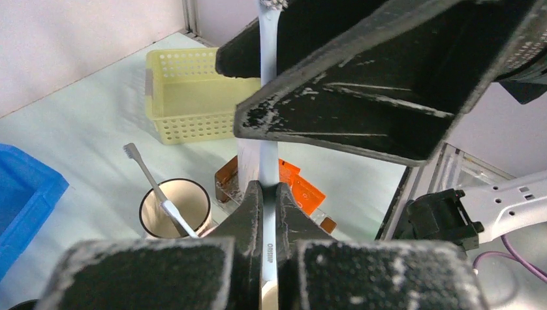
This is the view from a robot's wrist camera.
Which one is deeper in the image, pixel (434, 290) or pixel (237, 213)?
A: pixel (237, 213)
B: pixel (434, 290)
A
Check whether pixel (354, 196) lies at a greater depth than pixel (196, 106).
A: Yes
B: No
B
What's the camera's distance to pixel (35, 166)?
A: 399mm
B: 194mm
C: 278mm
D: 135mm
A
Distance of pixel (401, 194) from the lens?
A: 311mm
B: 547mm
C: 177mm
B
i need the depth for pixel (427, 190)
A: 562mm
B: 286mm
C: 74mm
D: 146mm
A
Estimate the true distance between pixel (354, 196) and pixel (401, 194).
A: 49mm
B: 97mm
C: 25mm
B
